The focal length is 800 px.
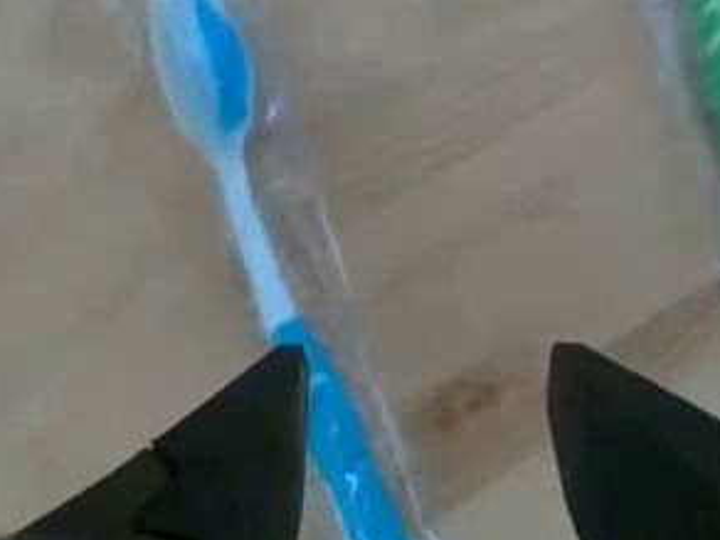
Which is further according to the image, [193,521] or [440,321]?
[440,321]

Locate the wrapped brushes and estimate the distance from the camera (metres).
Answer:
[270,274], 0.151 metres

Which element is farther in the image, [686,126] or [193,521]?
[686,126]

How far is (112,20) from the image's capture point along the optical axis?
0.145 m

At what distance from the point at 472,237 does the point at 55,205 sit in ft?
0.261

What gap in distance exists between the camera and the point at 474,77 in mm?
148

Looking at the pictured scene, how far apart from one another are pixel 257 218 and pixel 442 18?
0.050 meters

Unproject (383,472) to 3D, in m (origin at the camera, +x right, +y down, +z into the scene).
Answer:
(0.005, 0.040, 0.161)

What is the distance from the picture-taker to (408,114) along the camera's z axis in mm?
149

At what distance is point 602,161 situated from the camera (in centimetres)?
15.1

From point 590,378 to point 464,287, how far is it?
6.2 centimetres

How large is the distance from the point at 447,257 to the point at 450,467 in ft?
0.139

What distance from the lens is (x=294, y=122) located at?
149 millimetres

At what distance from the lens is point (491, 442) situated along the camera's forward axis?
160 mm

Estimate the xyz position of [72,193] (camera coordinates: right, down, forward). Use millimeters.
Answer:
(-55, -15, 150)

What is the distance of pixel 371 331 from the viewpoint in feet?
0.512

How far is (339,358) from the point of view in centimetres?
15.7

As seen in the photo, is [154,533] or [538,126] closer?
[154,533]
